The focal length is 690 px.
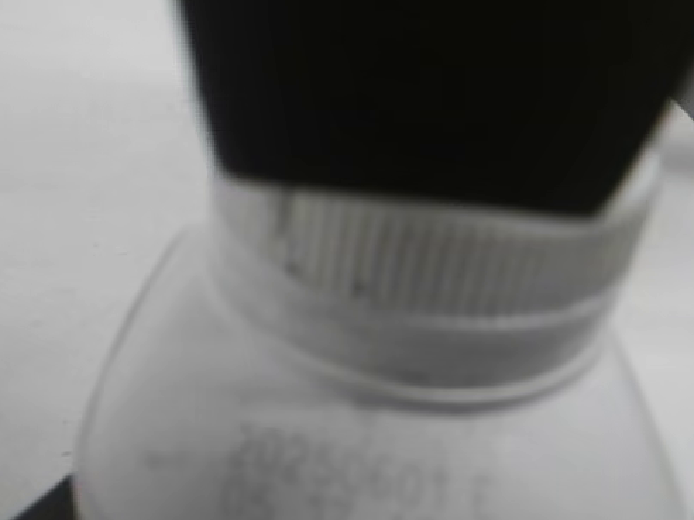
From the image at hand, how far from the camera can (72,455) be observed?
0.176 meters

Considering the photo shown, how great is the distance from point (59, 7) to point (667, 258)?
381 millimetres

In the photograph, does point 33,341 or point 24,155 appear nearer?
point 33,341

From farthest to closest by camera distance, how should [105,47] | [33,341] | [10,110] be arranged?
[105,47] > [10,110] > [33,341]

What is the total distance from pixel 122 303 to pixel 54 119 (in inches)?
5.44

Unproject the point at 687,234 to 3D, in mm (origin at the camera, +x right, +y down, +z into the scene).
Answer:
(147, -11, 305)

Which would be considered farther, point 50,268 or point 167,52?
point 167,52

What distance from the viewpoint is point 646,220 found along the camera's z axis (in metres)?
0.303

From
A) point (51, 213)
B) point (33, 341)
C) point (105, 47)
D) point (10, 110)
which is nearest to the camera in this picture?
point (33, 341)

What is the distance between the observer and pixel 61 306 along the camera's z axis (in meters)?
0.221

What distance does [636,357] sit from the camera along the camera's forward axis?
0.776ft

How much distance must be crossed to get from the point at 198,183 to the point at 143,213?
1.23 inches

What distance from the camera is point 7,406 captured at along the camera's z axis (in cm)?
18.8

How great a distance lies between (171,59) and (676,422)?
31.2 centimetres

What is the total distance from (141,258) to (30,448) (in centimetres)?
8.4

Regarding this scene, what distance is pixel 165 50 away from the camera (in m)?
0.402

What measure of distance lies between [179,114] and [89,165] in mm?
63

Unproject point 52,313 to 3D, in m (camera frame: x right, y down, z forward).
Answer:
(-0.093, 0.017, 0.218)

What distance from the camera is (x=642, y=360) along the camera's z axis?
0.776 ft

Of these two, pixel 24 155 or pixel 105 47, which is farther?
pixel 105 47

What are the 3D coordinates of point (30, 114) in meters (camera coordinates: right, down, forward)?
(-0.147, -0.067, 0.319)

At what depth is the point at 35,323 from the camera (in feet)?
0.701

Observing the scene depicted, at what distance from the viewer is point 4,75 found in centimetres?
34.9
